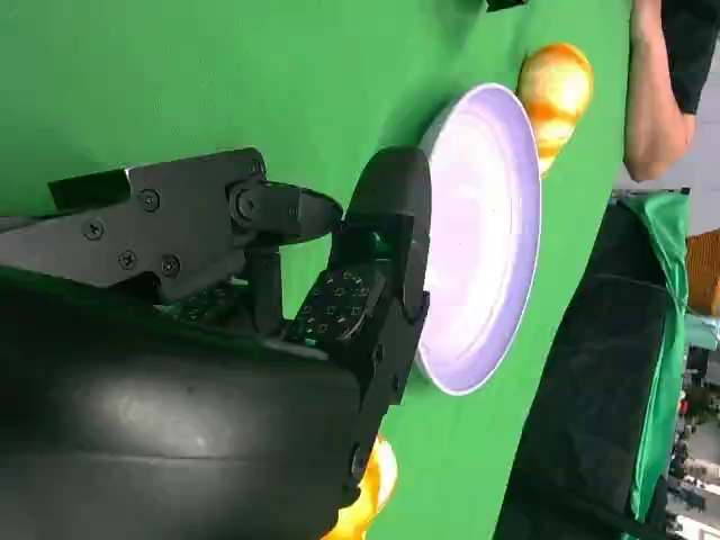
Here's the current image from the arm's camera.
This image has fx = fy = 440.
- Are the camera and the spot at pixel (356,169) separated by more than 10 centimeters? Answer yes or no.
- Yes.
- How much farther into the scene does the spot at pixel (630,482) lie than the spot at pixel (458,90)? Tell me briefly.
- by 62.4 centimeters
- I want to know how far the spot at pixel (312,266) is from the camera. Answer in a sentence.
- It's 20.6 centimeters away.
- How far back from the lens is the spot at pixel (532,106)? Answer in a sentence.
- The depth is 33.8 centimeters.
